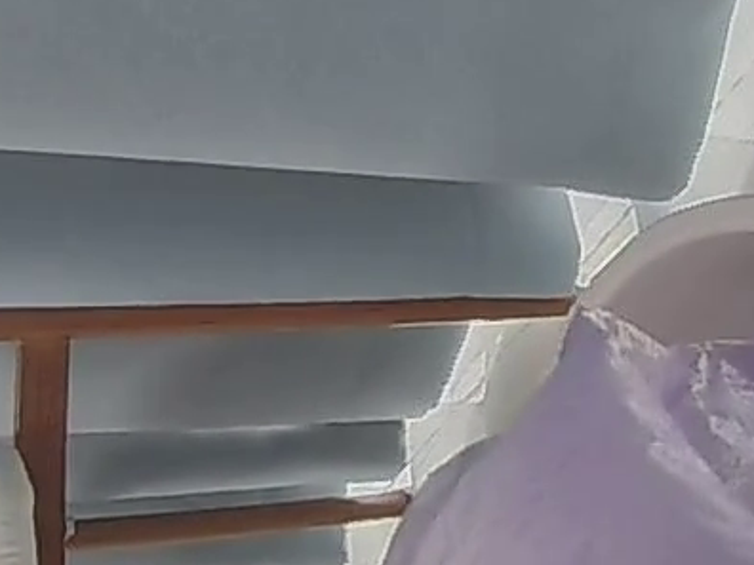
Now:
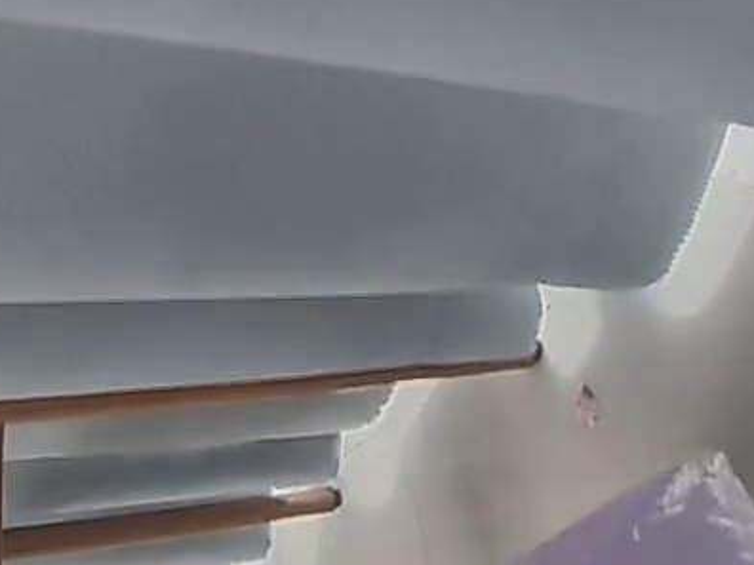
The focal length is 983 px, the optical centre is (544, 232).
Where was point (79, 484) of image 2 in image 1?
[146, 464]
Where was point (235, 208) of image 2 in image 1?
[273, 66]
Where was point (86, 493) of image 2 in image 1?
[154, 476]
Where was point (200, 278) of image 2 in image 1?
[245, 133]
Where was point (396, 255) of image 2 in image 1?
[423, 125]
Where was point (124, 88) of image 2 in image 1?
out of view
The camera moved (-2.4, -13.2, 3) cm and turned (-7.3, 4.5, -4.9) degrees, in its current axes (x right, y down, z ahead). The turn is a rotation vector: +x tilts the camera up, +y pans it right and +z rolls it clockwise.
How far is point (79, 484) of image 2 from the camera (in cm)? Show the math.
Match in image 1: (146, 464)
Lens distortion: too large to triangulate
Depth ≈ 70.4 cm
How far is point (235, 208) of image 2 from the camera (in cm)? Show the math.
Match in image 1: (273, 66)
Lens distortion: too large to triangulate
Depth ≈ 38.2 cm
